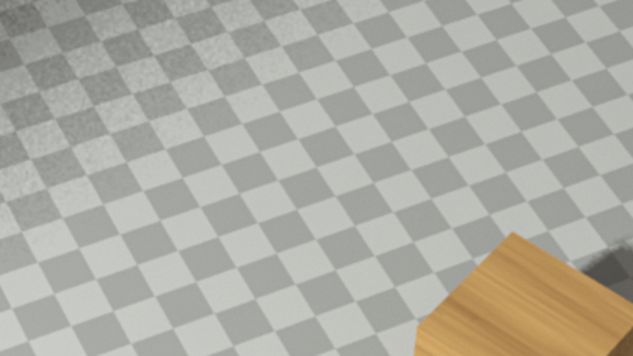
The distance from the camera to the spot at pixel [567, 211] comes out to 466 millimeters.
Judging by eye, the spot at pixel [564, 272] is 416 millimeters from the camera.
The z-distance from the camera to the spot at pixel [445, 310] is 409 millimeters.
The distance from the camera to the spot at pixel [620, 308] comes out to 410 millimeters.
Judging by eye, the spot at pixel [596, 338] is 406 millimeters from the camera.
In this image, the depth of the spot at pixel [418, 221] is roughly 463 millimeters.
